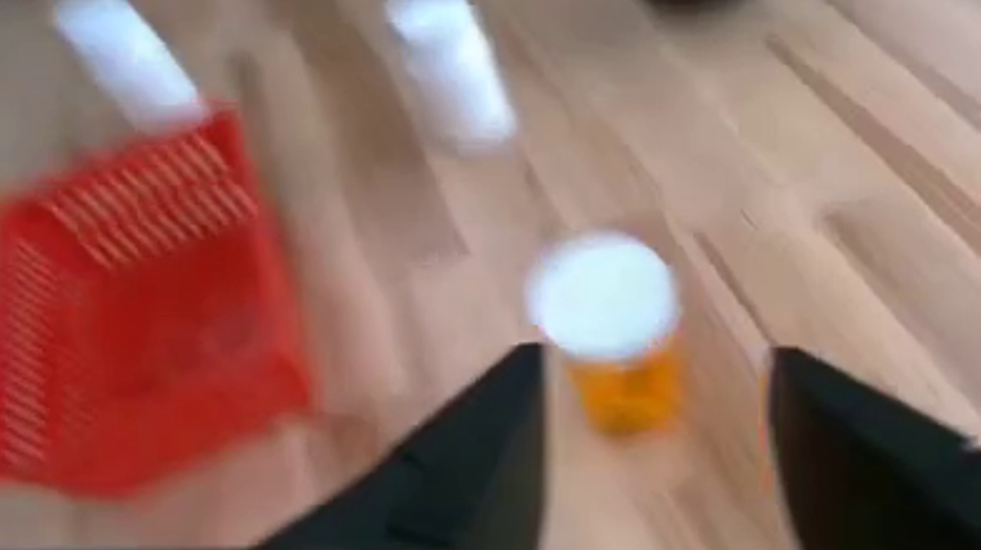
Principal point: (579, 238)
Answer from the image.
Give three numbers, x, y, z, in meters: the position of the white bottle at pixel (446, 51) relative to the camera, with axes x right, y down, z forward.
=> -0.063, -0.082, 0.356
